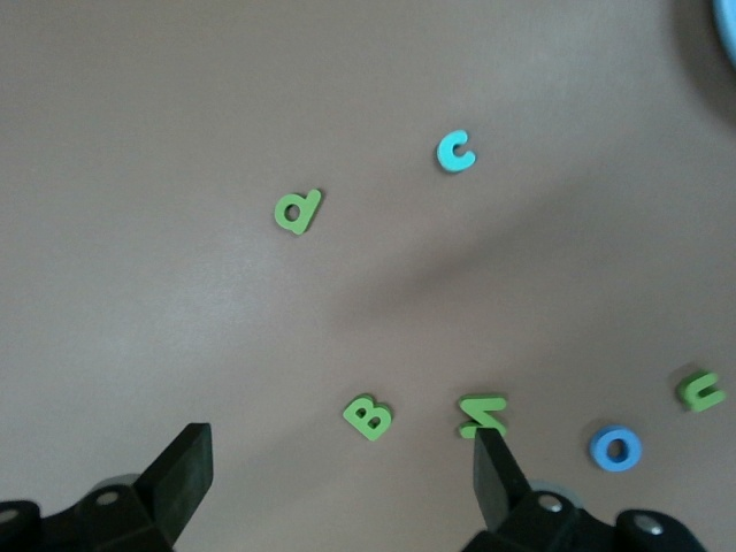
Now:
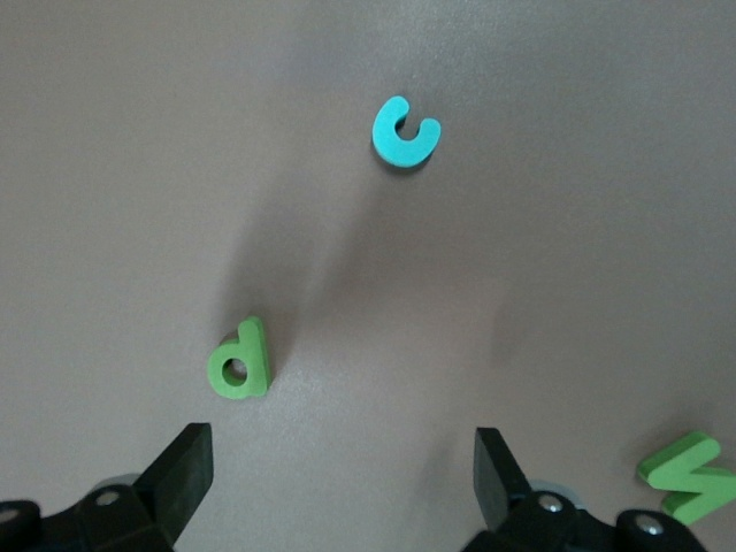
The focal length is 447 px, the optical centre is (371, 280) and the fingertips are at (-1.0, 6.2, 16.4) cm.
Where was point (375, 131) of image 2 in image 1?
[439, 149]
